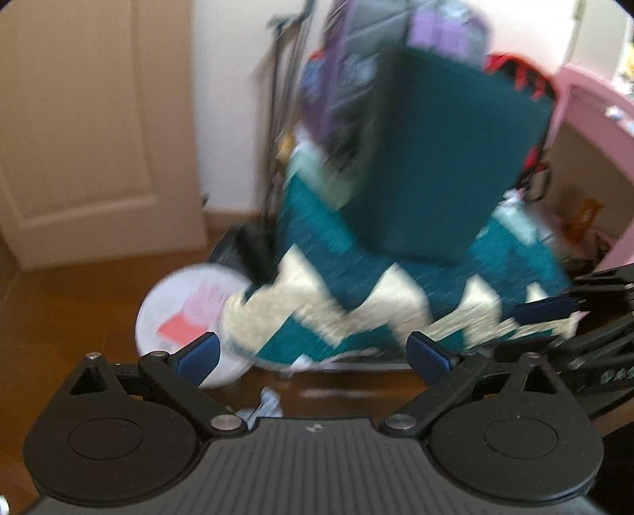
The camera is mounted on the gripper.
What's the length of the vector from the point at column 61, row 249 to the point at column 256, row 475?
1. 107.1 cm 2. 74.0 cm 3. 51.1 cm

1. 107.1 cm

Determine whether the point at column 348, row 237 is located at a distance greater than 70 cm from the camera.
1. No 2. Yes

1. No

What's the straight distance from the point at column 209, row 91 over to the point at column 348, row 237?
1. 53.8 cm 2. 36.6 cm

1. 53.8 cm

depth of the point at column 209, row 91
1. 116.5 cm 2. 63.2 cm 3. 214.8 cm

2. 63.2 cm

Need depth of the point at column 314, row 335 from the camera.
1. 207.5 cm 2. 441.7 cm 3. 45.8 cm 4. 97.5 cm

3. 45.8 cm

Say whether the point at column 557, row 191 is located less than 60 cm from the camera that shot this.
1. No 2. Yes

1. No

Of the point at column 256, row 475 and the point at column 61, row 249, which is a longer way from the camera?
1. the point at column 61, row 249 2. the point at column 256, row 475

1. the point at column 61, row 249

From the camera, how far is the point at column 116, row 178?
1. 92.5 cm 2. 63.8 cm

2. 63.8 cm

